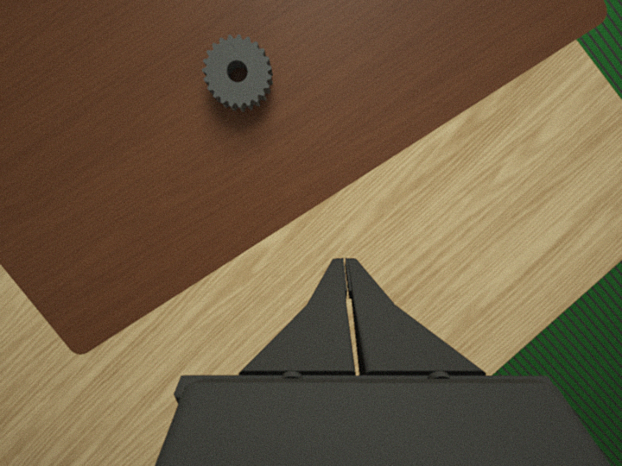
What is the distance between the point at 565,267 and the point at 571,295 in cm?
2.2

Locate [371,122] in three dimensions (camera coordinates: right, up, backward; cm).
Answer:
(4.1, 7.5, -21.2)

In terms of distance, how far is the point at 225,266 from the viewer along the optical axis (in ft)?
0.724

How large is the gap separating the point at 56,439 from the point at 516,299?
357 millimetres

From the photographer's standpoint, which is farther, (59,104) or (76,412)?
(76,412)

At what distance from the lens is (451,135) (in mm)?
216

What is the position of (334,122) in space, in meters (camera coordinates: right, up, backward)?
(0.016, 0.074, -0.211)

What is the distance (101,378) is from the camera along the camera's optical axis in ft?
0.746

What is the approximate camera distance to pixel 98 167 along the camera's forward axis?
0.683ft

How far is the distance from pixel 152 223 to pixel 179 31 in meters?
0.126

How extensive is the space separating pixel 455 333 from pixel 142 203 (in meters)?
0.243

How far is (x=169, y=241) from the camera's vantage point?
0.710 feet

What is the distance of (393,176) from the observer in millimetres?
218

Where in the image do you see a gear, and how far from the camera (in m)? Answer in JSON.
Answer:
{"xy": [231, 60], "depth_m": 0.192}

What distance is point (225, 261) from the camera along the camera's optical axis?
220 millimetres

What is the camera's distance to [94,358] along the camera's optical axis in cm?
22.5
